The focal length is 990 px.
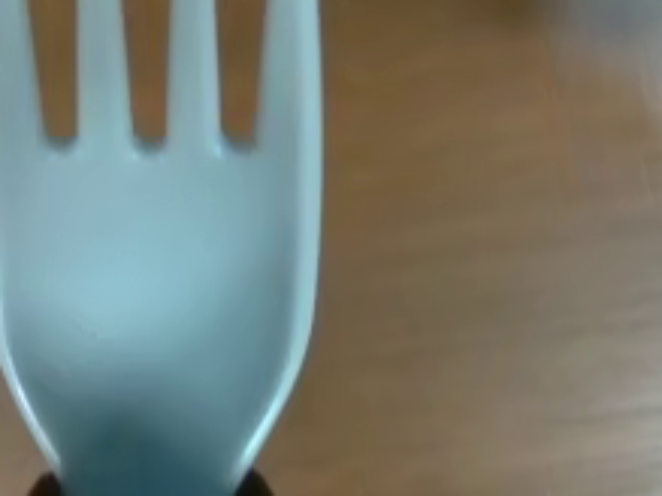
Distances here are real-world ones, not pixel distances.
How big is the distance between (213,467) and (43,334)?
0.020m

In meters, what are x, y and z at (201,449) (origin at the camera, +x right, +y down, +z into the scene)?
(-0.012, 0.018, 0.091)

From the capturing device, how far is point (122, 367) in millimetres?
89

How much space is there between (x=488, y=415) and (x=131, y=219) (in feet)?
0.639

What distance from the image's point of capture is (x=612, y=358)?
26.6 centimetres

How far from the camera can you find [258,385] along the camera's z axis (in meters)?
0.093

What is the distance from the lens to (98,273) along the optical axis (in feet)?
0.288

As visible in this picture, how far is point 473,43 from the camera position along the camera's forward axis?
0.237 m

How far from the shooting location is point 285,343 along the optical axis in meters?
0.094

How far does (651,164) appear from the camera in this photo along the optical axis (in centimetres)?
25.2

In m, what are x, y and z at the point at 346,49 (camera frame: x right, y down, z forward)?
(0.003, -0.047, 0.233)

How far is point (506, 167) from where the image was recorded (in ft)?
0.812

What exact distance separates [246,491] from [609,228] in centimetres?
18.4

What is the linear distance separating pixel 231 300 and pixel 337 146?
0.504 ft

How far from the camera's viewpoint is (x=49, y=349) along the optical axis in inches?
3.53

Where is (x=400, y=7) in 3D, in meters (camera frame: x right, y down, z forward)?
(0.015, -0.056, 0.232)
